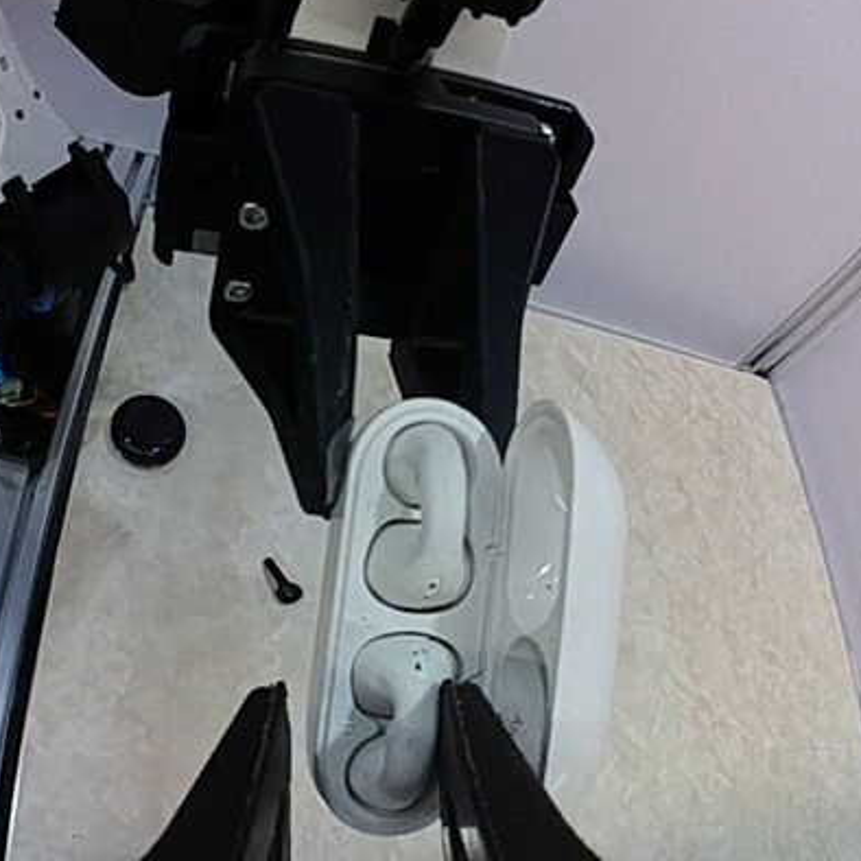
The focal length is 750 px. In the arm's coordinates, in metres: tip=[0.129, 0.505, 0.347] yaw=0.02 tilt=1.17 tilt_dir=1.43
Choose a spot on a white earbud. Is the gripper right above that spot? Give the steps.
White earbud: at (418, 560)
Spot straight below the gripper: (363, 718)
Gap right in the image ≈ 0.004 m
Gap up in the image ≈ 0.021 m
Image right, in the arm's axes = (cos(yaw), sin(yaw)) = (cos(0.02), sin(0.02)) = (1.000, 0.020)
Image up, in the arm's axes = (-sin(yaw), cos(yaw)) = (-0.020, 1.000)
Move = gap right × image right + gap up × image up = 0.004 × (1.000, 0.020) + 0.021 × (-0.020, 1.000) = (0.004, 0.021) m
Target = tip + move = (0.129, 0.505) + (0.004, 0.021) = (0.133, 0.526) m
Length of the move = √(0.004² + 0.021²) = 0.021 m
Lined up (within 0.02 m)? 0.021 ≥ 0.02, so no
